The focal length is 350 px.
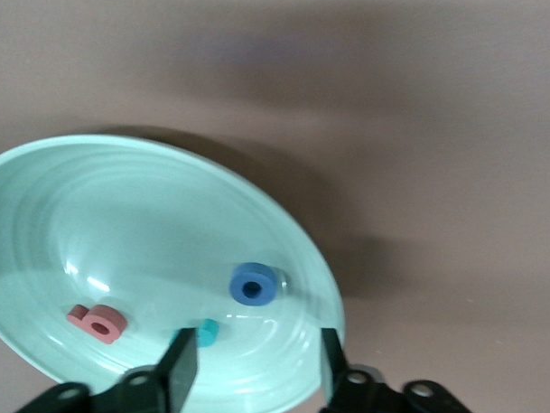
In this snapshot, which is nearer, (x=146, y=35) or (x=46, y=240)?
(x=146, y=35)

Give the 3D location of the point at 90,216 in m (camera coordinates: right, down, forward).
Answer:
(-0.095, 0.005, 0.180)

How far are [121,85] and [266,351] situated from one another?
0.16 meters

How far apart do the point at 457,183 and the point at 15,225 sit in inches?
8.49

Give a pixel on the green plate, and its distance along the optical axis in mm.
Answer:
(124,200), 173 mm

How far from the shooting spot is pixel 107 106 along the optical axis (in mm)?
153

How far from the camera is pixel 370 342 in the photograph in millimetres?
209

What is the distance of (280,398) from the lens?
207mm

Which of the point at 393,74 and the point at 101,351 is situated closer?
the point at 393,74

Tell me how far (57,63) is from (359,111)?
4.96 inches

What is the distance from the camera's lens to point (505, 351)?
200 millimetres

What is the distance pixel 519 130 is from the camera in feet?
0.45

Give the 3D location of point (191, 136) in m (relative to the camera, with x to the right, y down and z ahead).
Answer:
(-0.037, -0.031, 0.155)

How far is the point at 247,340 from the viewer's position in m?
0.21

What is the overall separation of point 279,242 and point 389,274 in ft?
0.20

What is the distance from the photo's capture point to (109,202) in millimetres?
174

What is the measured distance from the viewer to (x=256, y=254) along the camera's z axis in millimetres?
179

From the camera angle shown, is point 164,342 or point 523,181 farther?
point 164,342
